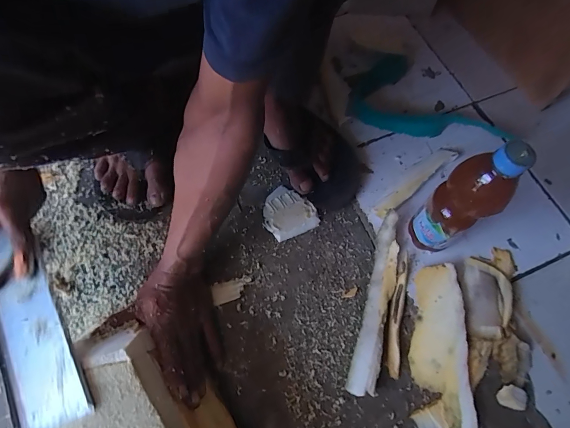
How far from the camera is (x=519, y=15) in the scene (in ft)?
1.877

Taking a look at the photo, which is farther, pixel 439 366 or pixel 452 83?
pixel 452 83

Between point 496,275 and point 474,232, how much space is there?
71 mm

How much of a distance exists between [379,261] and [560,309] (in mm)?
293

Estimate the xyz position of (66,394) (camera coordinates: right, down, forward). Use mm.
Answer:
(-227, 187, 378)

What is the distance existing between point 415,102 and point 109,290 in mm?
592

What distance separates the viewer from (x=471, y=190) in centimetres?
38.7

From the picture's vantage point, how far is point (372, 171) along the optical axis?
0.594m

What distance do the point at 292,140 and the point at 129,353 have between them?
1.185 ft

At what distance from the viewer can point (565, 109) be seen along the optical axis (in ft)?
2.926

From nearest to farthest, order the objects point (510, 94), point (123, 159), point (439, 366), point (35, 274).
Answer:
point (35, 274) < point (439, 366) < point (123, 159) < point (510, 94)

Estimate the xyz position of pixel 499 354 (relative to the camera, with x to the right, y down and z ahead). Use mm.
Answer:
(291, 191, 486)

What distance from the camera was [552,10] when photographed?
0.529 meters

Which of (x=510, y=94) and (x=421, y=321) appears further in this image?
(x=510, y=94)

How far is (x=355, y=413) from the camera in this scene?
475mm

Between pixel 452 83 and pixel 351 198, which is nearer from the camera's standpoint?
pixel 351 198

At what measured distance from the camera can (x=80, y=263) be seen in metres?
0.537

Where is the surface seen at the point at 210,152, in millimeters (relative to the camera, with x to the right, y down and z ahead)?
(-76, -63, 368)

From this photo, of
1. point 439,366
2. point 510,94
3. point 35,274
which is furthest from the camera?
point 510,94

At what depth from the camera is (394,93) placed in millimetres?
650

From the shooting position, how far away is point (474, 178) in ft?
1.240

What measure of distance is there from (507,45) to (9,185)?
0.770 m

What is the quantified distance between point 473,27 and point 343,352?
60.2 centimetres
